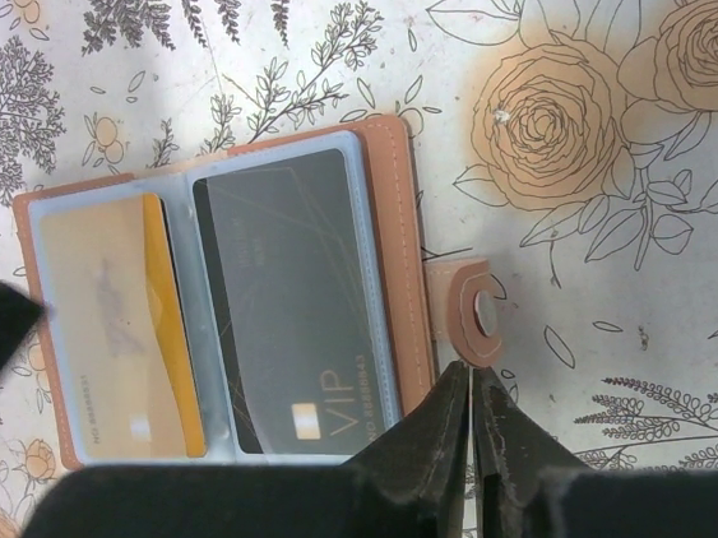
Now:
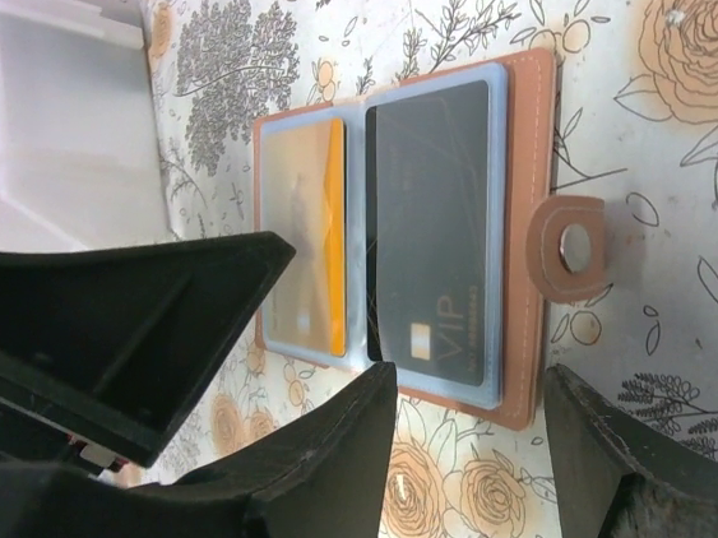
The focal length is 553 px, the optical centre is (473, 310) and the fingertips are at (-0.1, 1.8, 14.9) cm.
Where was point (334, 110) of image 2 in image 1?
[141, 183]
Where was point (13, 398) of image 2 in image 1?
out of view
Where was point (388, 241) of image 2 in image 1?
[246, 321]
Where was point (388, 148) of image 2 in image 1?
[229, 222]
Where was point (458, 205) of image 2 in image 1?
[328, 276]
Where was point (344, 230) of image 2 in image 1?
[183, 316]
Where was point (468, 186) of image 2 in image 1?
[337, 256]
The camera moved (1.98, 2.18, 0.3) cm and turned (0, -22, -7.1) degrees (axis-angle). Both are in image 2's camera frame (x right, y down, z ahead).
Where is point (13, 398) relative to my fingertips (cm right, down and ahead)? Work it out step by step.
Same point in image 1: out of view, so can't triangulate
Depth by eye ≈ 14.2 cm
Right of the camera ≈ -12.0 cm
Down from the camera ≈ 2.3 cm
From the fingertips = (right, down, depth) - fingertips = (-12.0, 2.3, 14.2) - (-0.1, 1.8, 14.9) = (-11.9, 0.5, -0.7) cm
Between the fingers? no
